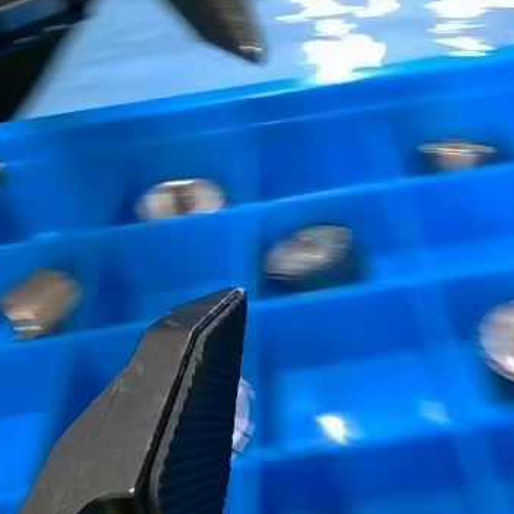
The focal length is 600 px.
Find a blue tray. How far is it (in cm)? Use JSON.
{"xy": [368, 365], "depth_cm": 18.4}
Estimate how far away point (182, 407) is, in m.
0.069
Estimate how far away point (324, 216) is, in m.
0.204
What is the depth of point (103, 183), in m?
0.233
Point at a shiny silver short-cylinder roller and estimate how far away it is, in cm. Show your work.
Pixel: (35, 307)
Edges: (12, 324), (74, 281)
Span in pixels = √((74 - 12)² + (324 - 281)²) = 75 px
Physical span ≈ 2.2 cm
Distance = focal length · physical span / span in pixels = 600 · 2.2 / 75 = 17.6 cm
